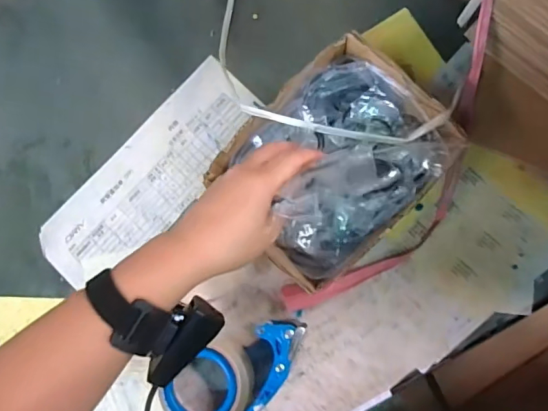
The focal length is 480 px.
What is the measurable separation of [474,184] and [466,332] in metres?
0.15

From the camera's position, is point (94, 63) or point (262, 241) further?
point (94, 63)

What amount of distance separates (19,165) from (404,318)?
0.46 meters

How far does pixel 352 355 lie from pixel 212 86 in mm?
334

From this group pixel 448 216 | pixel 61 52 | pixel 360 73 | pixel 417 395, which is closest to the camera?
pixel 360 73

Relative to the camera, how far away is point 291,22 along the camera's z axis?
536 millimetres

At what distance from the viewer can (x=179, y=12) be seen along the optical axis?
55.2 cm

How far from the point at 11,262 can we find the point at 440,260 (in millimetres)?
475

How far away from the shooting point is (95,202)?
0.54 m

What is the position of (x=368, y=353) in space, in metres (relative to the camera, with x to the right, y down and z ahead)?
(0.099, 0.156, 0.499)

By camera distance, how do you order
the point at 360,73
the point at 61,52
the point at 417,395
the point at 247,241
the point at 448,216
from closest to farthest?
the point at 247,241
the point at 360,73
the point at 448,216
the point at 61,52
the point at 417,395

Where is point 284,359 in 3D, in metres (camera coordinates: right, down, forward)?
(0.009, 0.145, 0.449)

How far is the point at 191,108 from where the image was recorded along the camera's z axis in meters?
0.54

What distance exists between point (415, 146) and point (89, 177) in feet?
1.17

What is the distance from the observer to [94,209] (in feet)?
1.76

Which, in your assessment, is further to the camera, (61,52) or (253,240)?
(61,52)

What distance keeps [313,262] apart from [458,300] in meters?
0.16

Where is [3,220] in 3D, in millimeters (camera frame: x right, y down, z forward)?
(-310, 17, 545)

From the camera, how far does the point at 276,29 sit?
1.766 ft

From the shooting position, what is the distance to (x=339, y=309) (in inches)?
19.89

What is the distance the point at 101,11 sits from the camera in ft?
1.84

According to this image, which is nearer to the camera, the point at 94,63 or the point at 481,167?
the point at 481,167

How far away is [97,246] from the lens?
536 mm
